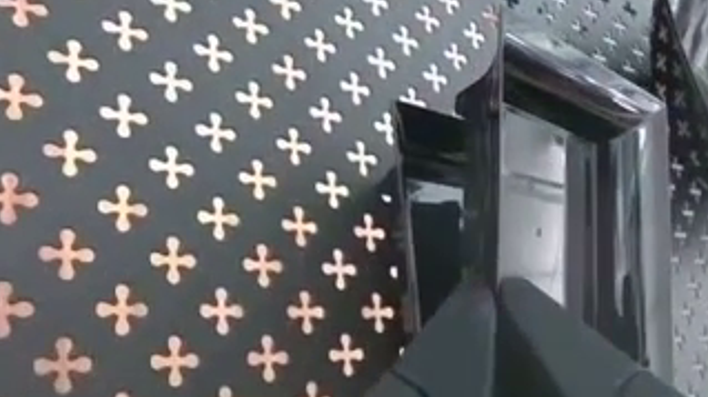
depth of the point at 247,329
Approx. 119 mm.
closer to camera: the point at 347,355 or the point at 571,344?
The point at 571,344.
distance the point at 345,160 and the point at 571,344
Approx. 72 mm.
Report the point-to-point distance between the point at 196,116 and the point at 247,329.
Approx. 37 mm.
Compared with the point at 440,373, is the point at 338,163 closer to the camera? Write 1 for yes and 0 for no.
0
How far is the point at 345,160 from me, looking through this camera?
Approx. 142 mm.
